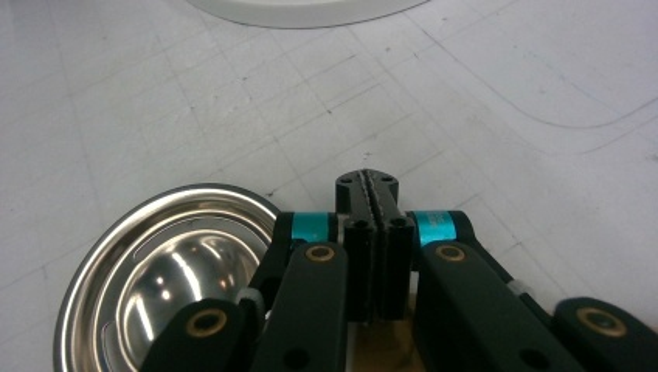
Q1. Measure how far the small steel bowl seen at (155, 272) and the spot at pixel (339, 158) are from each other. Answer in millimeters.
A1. 73 millimeters

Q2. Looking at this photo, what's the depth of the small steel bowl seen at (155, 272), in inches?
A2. 4.4 inches

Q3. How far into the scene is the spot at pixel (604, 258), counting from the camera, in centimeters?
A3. 9.7 centimeters

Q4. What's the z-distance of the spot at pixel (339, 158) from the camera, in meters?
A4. 0.123 meters

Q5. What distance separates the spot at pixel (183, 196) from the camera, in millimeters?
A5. 120 millimeters

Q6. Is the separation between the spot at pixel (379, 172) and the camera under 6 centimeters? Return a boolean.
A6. false

